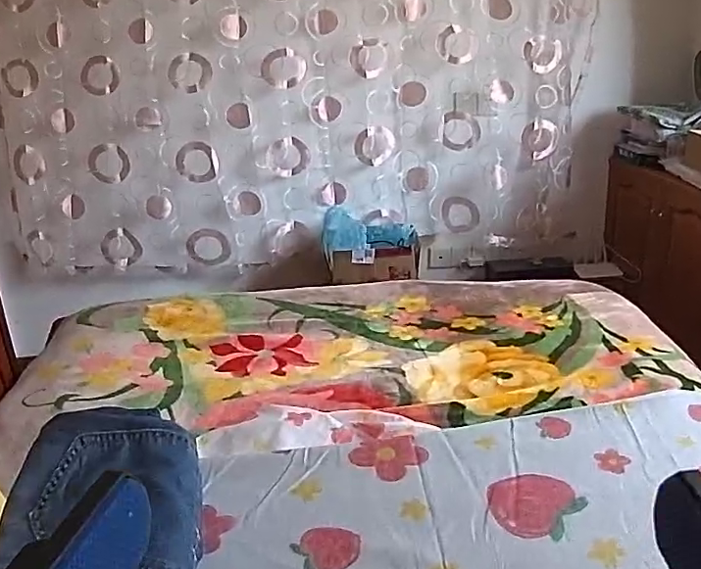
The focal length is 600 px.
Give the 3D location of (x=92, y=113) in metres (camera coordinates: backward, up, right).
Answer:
(-1.866, 0.577, -0.869)

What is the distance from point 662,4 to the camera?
6.419 feet

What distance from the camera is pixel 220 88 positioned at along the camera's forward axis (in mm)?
1904

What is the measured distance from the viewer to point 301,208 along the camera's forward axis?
6.828ft

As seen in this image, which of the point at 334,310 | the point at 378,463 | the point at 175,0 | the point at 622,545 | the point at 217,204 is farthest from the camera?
the point at 217,204

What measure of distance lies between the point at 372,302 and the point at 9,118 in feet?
4.687

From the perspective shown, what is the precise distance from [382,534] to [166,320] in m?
1.045

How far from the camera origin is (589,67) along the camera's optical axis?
2.010m

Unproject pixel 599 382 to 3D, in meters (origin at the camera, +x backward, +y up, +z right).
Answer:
(-1.069, -0.182, 0.465)

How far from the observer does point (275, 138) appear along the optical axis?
1.989 meters

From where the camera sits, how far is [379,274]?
193.0cm

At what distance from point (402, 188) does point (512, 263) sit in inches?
18.75

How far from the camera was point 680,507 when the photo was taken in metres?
0.094

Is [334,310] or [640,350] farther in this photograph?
[334,310]

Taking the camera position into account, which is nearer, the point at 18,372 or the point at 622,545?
the point at 622,545

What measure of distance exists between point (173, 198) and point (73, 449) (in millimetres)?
1692

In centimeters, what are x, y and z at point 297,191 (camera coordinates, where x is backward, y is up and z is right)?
(-206.0, 31.6, -18.1)

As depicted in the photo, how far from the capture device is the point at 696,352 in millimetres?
1719

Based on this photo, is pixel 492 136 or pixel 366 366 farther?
pixel 492 136

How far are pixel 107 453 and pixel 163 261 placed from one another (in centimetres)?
174.2

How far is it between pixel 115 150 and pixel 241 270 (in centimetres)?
61.2

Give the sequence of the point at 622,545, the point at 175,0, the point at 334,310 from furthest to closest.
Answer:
the point at 175,0 > the point at 334,310 > the point at 622,545

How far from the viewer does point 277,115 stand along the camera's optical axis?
6.442 feet
